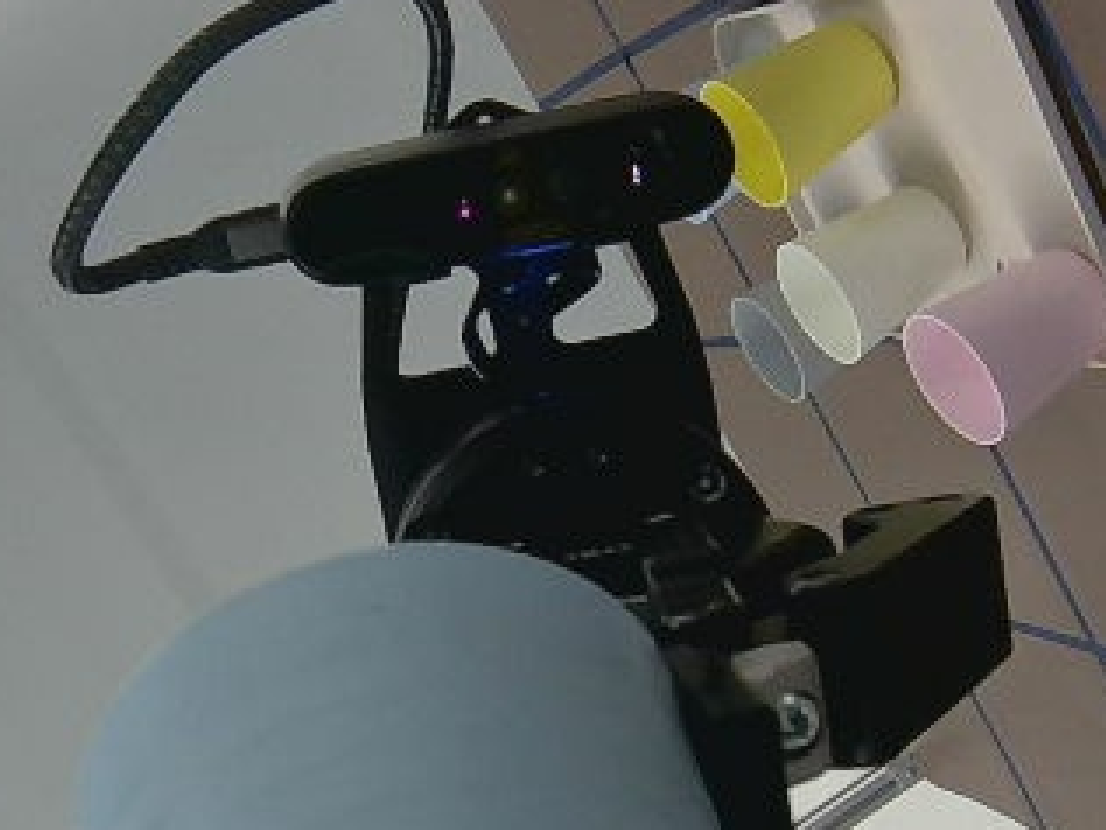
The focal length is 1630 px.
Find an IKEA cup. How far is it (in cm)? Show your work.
Pixel: (1002, 344)
Endpoints: (987, 282), (1046, 401)
Size in the image = sqrt((1046 - 987)^2 + (401 - 282)^2) = 133 px
Real size: about 6.6 cm
Distance from the camera = focal length * real size / size in the image = 1630 * 6.6 / 133 = 80.9 cm
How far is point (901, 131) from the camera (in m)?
0.893
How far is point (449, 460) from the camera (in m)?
0.296
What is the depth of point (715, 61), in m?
1.052
